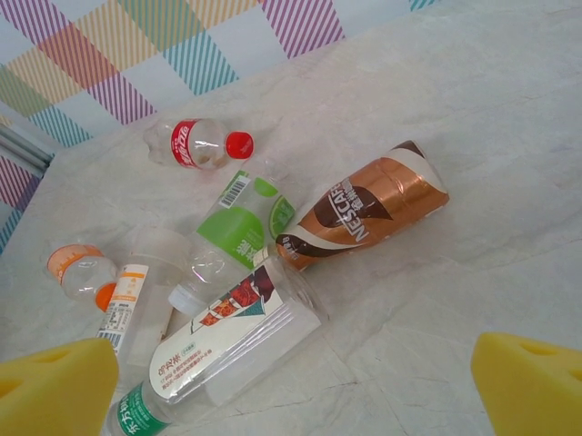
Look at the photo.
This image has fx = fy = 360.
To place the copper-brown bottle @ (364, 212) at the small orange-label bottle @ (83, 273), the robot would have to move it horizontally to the left in the image.
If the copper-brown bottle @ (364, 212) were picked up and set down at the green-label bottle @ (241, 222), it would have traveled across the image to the left.
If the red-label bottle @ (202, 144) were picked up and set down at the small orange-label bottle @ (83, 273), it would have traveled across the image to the left.
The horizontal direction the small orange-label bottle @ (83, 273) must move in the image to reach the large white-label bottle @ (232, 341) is right.
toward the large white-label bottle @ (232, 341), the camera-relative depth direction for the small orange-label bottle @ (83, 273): closer
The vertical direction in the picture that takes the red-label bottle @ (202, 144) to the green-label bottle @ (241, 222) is down.
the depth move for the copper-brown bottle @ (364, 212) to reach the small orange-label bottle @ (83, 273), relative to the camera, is farther
